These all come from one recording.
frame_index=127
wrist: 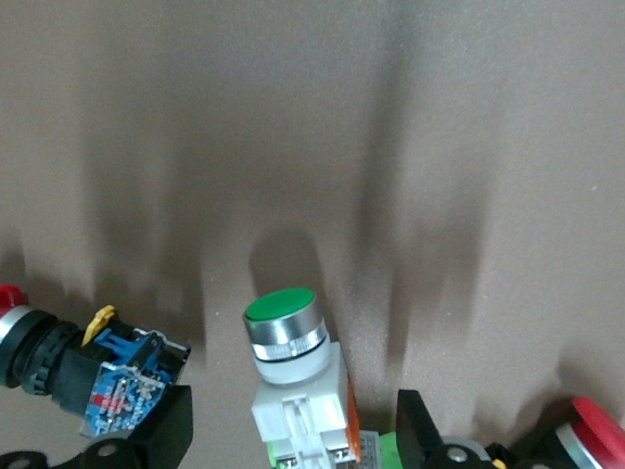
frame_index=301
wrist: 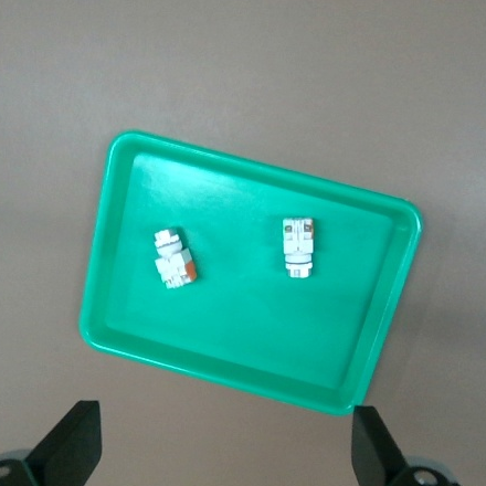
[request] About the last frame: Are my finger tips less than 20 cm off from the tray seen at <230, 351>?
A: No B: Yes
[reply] A
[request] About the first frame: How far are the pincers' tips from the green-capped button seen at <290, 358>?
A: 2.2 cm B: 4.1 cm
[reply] B
